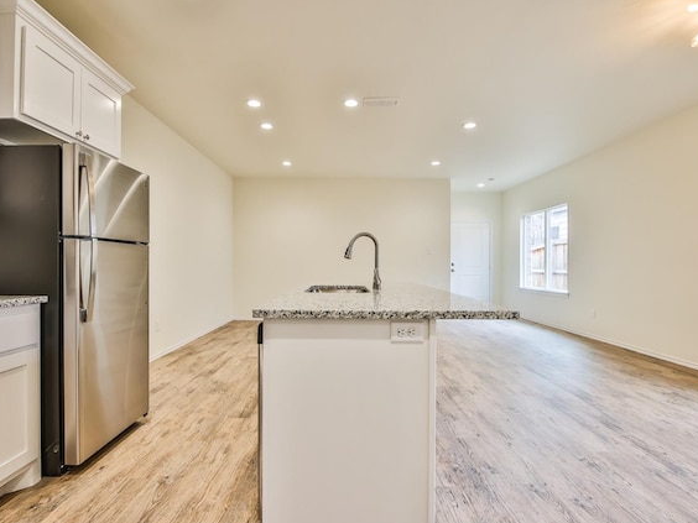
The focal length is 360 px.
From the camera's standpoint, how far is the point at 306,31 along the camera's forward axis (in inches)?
92.7

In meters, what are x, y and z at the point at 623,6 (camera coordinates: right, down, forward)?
(1.62, -1.51, 2.17)

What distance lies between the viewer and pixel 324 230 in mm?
6449

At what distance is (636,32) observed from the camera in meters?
2.42

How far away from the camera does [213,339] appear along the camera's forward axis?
4.85 metres

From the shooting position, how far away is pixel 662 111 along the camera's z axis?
3761mm

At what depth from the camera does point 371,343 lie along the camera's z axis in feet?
4.35

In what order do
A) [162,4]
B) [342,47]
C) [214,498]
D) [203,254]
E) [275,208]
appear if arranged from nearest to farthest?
1. [214,498]
2. [162,4]
3. [342,47]
4. [203,254]
5. [275,208]

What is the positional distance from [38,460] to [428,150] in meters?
4.80

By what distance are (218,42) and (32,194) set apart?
1552 mm

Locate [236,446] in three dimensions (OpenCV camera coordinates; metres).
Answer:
(-0.66, 1.09, 2.06)

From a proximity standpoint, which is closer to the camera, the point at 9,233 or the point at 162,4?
the point at 9,233

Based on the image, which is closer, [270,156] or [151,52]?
[151,52]

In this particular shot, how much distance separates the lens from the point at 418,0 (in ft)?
6.85

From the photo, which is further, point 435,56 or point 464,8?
point 435,56

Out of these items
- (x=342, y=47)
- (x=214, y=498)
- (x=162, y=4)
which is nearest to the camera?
(x=214, y=498)

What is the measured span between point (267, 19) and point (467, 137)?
2.93m

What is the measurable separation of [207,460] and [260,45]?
2.67 m

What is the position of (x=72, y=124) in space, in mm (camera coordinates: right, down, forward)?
(-1578, -783, 1975)

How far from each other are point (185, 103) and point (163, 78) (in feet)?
1.49

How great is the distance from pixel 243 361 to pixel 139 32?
118 inches

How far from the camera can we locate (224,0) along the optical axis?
206cm

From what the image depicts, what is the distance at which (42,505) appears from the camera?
1.54 m
